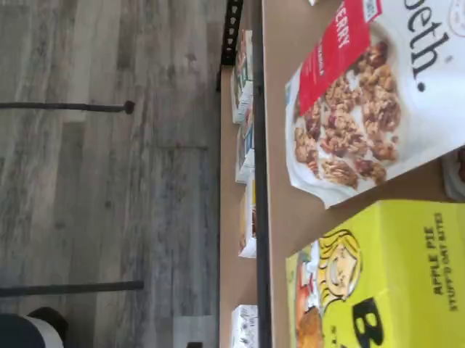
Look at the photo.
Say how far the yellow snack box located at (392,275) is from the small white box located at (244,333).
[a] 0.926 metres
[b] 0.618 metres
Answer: b
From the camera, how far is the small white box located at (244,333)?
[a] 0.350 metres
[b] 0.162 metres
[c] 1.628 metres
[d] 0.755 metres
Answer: d
